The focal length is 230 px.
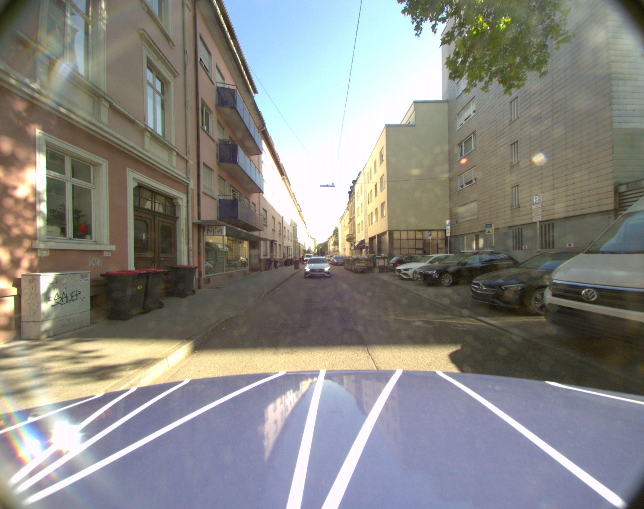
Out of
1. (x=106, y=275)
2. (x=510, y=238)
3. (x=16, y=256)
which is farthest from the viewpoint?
(x=510, y=238)

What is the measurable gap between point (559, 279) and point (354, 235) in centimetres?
4023

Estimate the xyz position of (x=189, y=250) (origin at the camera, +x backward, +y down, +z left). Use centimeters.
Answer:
(-846, -25, 499)

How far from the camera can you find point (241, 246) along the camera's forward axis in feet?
156

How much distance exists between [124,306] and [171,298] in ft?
8.78

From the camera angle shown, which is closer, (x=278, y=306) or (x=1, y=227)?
(x=1, y=227)

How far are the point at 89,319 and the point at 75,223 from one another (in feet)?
7.21

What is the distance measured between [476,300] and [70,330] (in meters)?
9.04

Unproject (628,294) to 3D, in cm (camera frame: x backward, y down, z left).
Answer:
(-280, 47, -378)

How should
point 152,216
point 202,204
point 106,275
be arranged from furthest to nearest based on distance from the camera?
point 202,204, point 152,216, point 106,275

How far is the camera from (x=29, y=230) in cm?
393

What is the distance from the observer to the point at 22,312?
3641mm

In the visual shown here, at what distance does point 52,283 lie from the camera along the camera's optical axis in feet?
12.8

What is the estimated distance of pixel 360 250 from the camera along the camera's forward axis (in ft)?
121

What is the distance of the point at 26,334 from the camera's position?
11.9 ft

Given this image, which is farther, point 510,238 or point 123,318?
point 510,238

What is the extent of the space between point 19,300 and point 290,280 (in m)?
11.8

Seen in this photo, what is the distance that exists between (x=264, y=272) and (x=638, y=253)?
61.7 feet

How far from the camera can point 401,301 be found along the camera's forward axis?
26.6 feet

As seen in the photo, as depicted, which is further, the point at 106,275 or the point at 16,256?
the point at 106,275

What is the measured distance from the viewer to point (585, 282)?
335 cm

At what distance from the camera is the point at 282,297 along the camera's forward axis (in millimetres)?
9092

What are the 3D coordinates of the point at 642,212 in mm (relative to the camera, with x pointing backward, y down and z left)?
(-3783, -741, -5333)
